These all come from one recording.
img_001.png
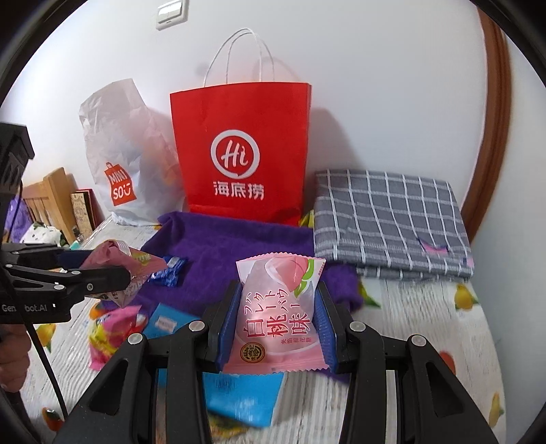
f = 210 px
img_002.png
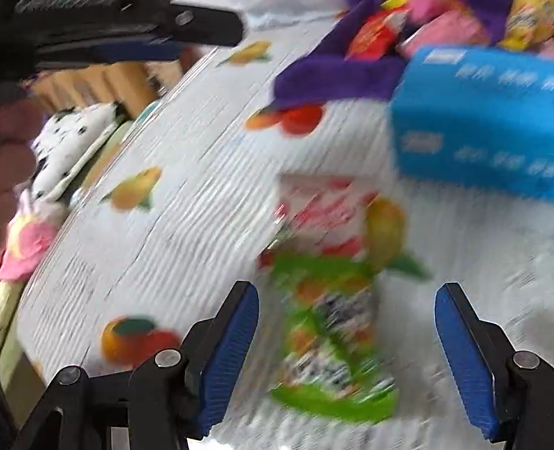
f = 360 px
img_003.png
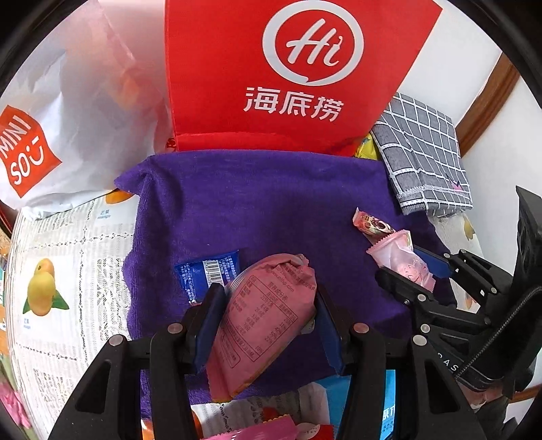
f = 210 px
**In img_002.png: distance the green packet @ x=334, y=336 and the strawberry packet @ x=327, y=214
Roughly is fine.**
9cm.

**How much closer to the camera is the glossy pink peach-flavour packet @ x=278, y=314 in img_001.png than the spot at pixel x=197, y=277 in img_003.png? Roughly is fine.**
6cm.

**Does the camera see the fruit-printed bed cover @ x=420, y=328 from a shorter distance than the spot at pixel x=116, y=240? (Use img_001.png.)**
No.

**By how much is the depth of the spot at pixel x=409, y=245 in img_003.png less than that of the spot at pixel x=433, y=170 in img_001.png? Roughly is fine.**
23cm.

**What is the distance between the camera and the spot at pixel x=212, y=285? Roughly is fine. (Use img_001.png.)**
30cm.

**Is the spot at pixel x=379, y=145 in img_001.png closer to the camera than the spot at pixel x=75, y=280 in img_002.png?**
No.

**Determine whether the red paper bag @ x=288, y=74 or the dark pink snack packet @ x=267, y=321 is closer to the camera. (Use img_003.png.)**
The dark pink snack packet.

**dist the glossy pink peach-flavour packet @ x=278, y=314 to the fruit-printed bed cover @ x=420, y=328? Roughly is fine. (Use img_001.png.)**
27cm.

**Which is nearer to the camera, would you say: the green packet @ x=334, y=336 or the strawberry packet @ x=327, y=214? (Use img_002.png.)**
The green packet.

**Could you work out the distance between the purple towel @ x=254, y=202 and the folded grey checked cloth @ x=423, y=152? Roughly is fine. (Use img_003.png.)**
30cm.

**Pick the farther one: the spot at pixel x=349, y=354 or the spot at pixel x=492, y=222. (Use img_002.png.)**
The spot at pixel x=492, y=222.

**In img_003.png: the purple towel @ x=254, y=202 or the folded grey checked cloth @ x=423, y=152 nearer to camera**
The purple towel.

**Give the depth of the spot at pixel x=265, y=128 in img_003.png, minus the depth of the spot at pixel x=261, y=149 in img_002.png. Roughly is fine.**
-12cm.

